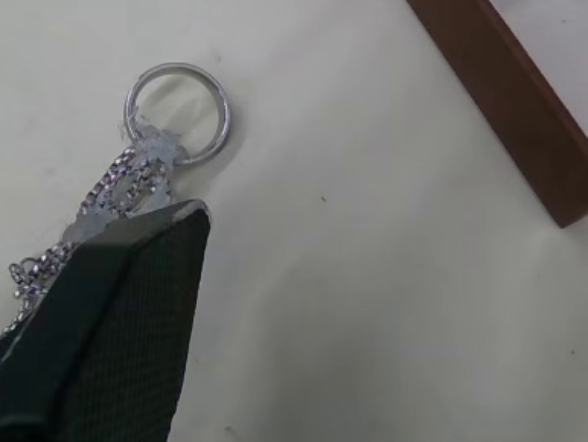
Point 159,37 is at a depth of 14 cm.
Out of point 86,334 and point 34,150, closest to the camera is point 86,334.
Looking through the camera, point 378,354 is about 12 cm away.
The estimated depth of point 424,136 from the camera is 14 cm.
Point 57,159 lies at roughly 14 cm from the camera.
Seen from the camera, point 265,32 lies at a depth of 14 cm.
